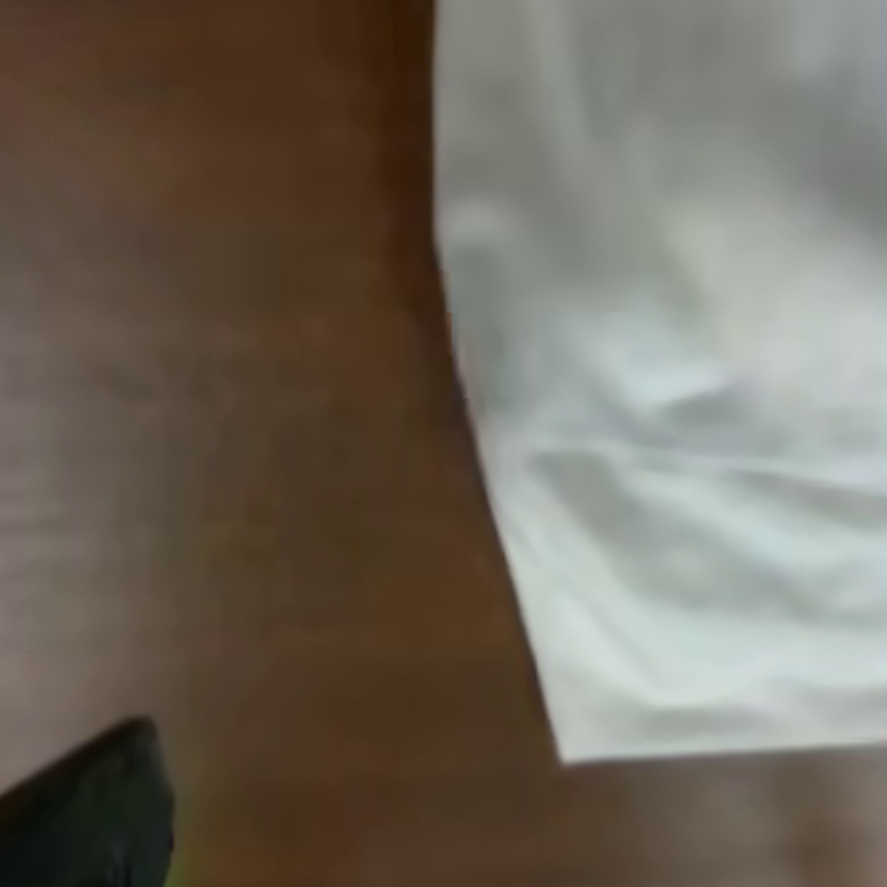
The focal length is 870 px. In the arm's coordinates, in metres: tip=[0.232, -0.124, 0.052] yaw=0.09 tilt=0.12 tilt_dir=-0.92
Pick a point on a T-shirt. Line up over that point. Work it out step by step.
T-shirt: pixel (885, 372)
Going straight down, the gripper lands at: (512, 460)
Gap right in the image ≈ 0.062 m
Gap up in the image ≈ 0.016 m
Image right, in the arm's axes = (cos(yaw), sin(yaw)) = (cos(0.09), sin(0.09)) = (0.996, 0.090)
Image up, in the arm's axes = (-sin(yaw), cos(yaw)) = (-0.090, 0.996)
Move = gap right × image right + gap up × image up = 0.062 × (0.996, 0.090) + 0.016 × (-0.090, 0.996) = (0.060, 0.022) m
New position = tip + move = (0.232, -0.124) + (0.060, 0.022) = (0.292, -0.102) m
Distance to move = √(0.060² + 0.022²) = 0.064 m
Already lined up (within 0.02 m)? 0.064 ≥ 0.02, so no
